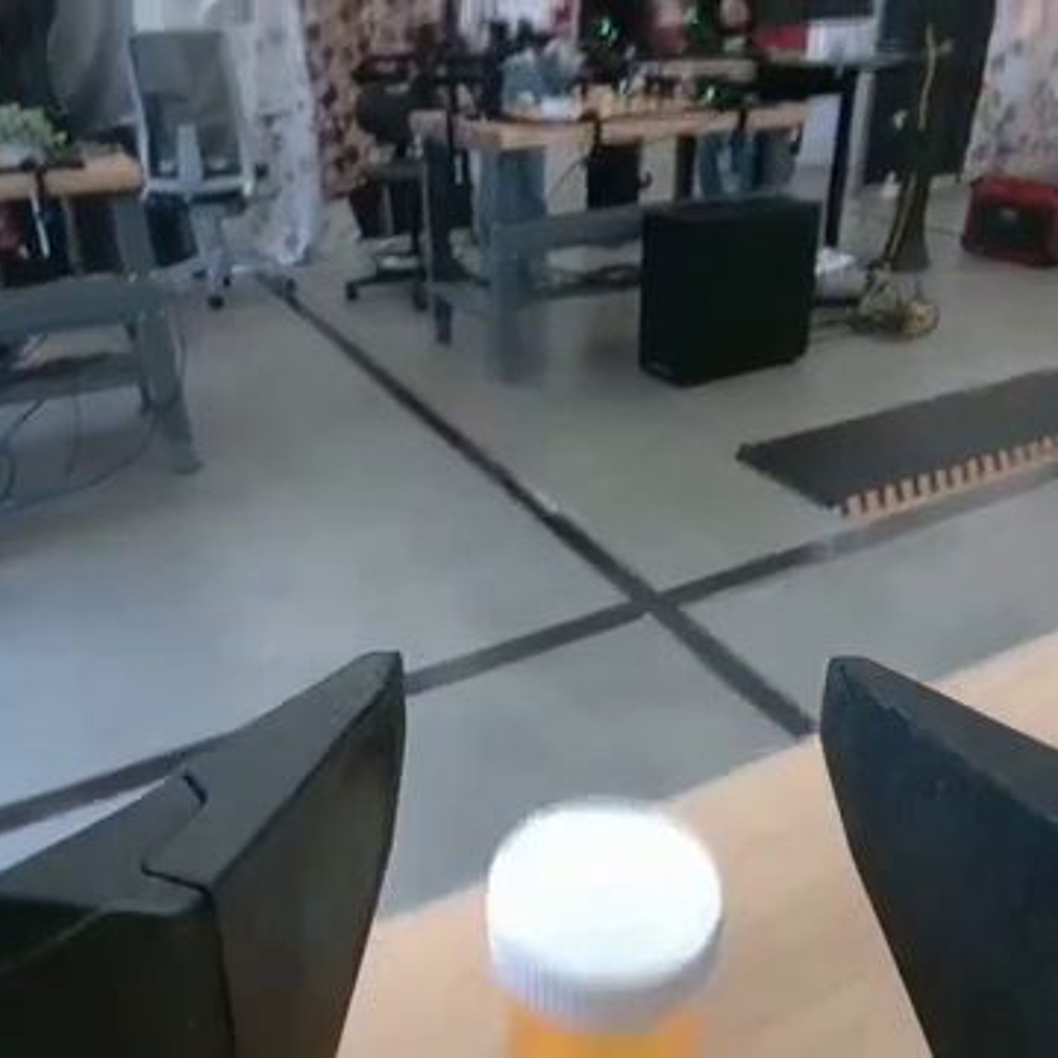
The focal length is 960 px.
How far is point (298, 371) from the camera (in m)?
3.433
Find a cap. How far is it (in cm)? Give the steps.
Position in the image: (603, 871)
Edges: (489, 916), (721, 916)
Span in the image = 721 − 489 = 232 px
Real span ≈ 2.5 cm
Distance = focal length × real span / span in the image = 960 × 2.5 / 232 = 10.3 cm
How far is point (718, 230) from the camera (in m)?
2.934
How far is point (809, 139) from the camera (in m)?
4.093
